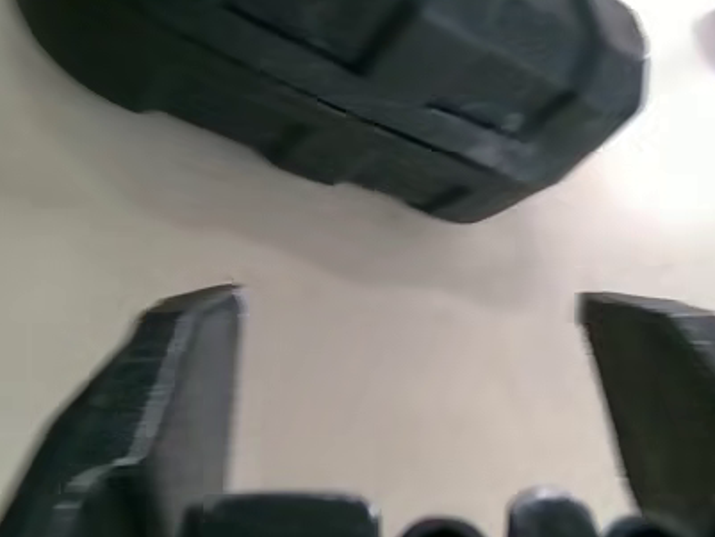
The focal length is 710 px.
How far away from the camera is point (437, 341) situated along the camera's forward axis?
170 mm

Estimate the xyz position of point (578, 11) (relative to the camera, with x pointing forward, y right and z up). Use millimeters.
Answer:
(165, 52, 60)

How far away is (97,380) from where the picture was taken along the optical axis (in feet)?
0.252

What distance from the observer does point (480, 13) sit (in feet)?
0.458

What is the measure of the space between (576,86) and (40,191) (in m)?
0.117

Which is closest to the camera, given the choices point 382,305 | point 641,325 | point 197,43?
point 641,325

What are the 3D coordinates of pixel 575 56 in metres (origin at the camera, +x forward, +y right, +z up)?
(0.161, 0.050, 0.048)

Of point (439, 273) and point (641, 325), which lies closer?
point (641, 325)

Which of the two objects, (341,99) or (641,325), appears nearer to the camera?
(641,325)

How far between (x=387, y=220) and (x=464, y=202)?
2.3cm

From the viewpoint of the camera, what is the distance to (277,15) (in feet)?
0.428

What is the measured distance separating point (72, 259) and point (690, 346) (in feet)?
0.328

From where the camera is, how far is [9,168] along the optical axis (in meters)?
0.126

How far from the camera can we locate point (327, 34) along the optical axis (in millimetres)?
136

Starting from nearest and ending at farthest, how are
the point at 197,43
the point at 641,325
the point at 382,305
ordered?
the point at 641,325
the point at 197,43
the point at 382,305

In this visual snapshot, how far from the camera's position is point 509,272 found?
0.655 ft

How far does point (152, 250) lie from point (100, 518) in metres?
0.077

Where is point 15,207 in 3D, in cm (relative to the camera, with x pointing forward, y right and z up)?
(12.3, -6.0, 1.1)

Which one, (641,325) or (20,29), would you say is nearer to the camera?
(641,325)

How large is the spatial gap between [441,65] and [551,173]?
0.184 ft

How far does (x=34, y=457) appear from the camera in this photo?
66 mm

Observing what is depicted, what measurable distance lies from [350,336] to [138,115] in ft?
0.212

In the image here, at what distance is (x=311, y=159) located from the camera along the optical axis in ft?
0.541
